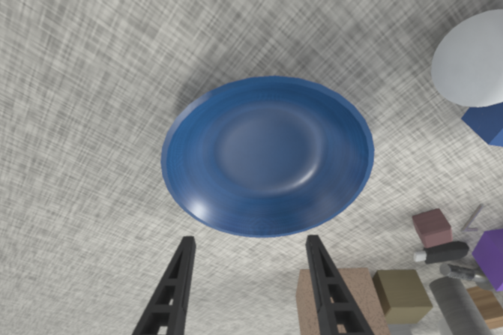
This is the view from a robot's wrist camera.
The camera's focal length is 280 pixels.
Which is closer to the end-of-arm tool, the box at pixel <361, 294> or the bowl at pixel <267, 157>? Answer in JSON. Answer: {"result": "bowl"}
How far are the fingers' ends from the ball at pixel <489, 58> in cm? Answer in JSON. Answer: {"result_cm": 12.3}
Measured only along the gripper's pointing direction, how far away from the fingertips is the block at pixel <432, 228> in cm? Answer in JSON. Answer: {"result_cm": 5.1}
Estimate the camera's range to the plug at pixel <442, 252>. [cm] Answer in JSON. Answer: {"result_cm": 25.4}
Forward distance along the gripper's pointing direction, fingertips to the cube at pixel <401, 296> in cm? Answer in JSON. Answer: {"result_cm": 3.6}
